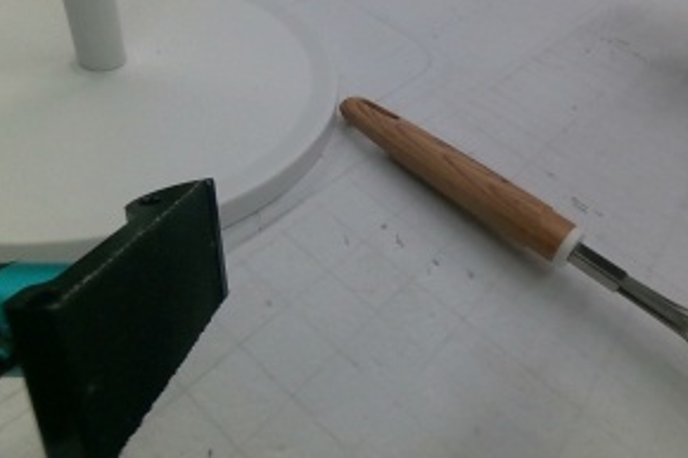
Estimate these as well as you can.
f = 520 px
<question>Would a finger opening of 0.3 inches be too small for the wooden handle at (482, 191)?
1) Yes 2) No</question>
<answer>1)</answer>
<question>Across the image, toward the white pole at (98, 10), which way does the wooden handle at (482, 191) need to go? Left or right?
1) left 2) right</question>
<answer>1)</answer>
<question>For the white pole at (98, 10) to reach the wooden handle at (482, 191), which vertical direction in the image does it need to move?
1) up 2) down</question>
<answer>2)</answer>
